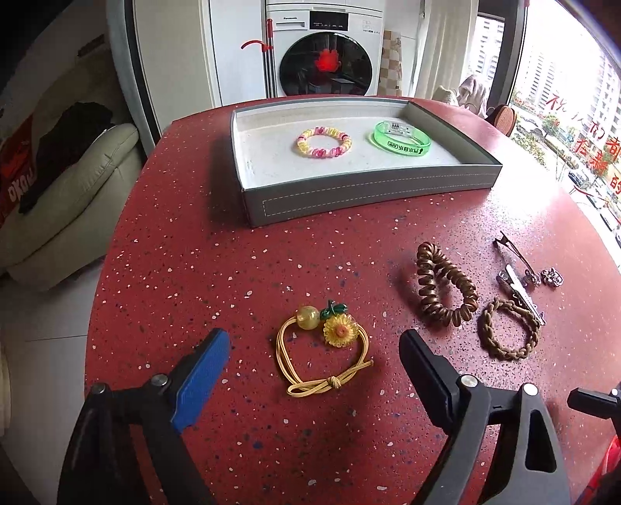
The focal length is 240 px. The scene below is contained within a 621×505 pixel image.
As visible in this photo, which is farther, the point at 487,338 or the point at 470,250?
the point at 470,250

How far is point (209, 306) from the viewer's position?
0.146m

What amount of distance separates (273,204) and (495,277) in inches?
7.38

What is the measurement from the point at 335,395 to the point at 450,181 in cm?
21.7

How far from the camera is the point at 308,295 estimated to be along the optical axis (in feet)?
0.491

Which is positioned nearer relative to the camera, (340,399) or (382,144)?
(340,399)

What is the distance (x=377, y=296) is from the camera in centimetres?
14.9

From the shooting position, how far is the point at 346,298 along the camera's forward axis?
0.148m

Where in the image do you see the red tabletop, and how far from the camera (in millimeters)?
(186, 249), 174 millimeters

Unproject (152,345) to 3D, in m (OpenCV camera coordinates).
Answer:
(-0.108, 0.053, 0.128)

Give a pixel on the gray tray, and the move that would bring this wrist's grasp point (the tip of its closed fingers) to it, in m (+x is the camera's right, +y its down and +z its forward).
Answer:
[369, 194], offset (0.046, -0.093, 0.058)

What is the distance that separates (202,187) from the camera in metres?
0.223

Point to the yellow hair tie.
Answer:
(322, 350)

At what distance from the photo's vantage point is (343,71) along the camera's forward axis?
94.9 centimetres

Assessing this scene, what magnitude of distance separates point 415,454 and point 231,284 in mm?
156

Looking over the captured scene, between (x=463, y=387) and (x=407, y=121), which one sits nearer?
(x=463, y=387)

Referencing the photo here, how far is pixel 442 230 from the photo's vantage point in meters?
0.184

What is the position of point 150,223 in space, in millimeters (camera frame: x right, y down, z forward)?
(-160, -41, 194)

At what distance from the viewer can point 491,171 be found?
204mm

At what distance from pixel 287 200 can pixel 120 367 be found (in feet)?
0.573
